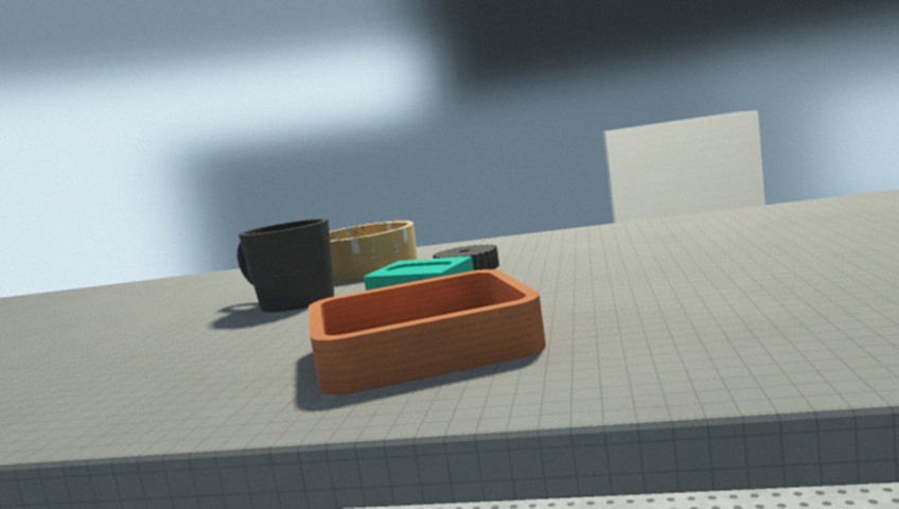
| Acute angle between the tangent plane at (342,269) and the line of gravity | 3 deg |
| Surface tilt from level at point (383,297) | 90 deg |
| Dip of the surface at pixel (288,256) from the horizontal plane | 85 deg |
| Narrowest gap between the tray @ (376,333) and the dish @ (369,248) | 8.0 inches |
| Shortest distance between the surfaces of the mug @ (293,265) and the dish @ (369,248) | 1.3 inches |
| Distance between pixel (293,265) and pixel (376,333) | 9.2 inches |
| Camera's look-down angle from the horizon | 9 deg |
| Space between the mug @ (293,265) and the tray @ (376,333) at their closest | 4.8 inches |
